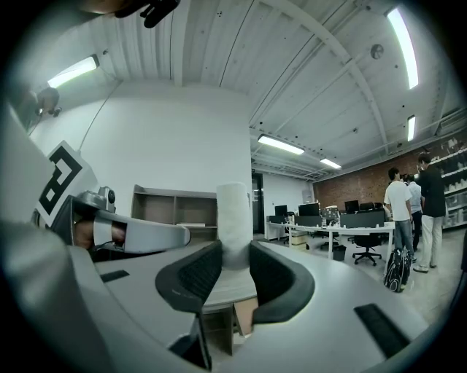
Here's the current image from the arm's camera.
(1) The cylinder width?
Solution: I'd say 3.4cm.
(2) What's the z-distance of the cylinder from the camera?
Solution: I'd say 10.2cm.
